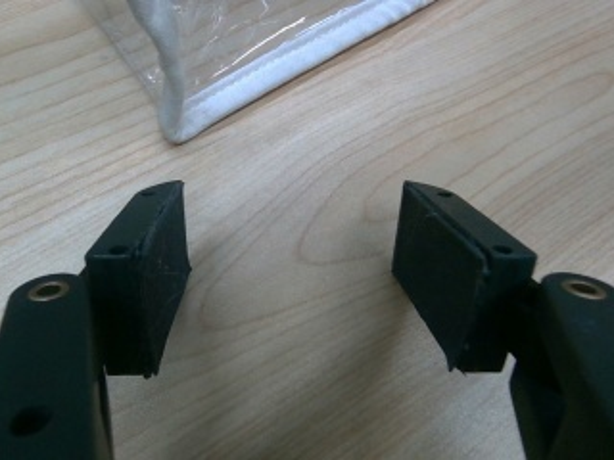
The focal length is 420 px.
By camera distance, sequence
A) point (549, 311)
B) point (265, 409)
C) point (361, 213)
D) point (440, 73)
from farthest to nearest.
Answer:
1. point (440, 73)
2. point (361, 213)
3. point (265, 409)
4. point (549, 311)

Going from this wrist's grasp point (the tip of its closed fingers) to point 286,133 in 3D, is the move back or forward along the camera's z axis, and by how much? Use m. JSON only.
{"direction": "forward", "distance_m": 0.018}

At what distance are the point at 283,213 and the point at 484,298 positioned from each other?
0.06 meters

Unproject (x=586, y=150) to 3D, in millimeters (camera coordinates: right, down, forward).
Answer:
(84, -24, 134)

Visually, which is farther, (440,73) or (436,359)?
(440,73)

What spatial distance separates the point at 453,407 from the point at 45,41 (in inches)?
6.42

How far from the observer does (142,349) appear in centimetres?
7.1

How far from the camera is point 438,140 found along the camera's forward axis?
0.425 ft

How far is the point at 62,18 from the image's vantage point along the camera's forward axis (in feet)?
0.45

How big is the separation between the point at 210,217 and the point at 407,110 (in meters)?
0.07

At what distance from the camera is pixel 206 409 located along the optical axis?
0.09 m

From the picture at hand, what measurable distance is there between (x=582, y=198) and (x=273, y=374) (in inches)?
3.95

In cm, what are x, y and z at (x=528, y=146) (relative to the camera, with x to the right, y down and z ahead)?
(6.6, -2.5, 13.2)

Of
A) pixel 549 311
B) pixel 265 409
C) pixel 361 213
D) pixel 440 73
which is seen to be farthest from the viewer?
pixel 440 73

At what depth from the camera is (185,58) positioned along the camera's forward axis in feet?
0.44

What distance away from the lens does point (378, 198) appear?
11.9 cm

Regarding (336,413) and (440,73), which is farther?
(440,73)

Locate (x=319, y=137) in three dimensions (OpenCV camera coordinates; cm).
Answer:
(0.3, -2.8, 12.6)

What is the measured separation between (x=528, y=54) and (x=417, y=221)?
9.8 centimetres

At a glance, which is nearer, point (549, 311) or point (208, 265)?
point (549, 311)

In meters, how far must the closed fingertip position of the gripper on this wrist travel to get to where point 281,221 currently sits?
0.006

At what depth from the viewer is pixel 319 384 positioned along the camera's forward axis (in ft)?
0.31

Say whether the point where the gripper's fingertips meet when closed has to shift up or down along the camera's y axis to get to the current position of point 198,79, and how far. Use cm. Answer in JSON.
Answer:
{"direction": "up", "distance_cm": 4.3}

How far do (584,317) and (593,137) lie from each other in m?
0.10

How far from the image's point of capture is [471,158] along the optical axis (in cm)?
12.8

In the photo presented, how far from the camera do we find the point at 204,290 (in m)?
0.10

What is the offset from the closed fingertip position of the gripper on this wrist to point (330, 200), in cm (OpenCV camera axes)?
(1.2, -0.4, 0.9)
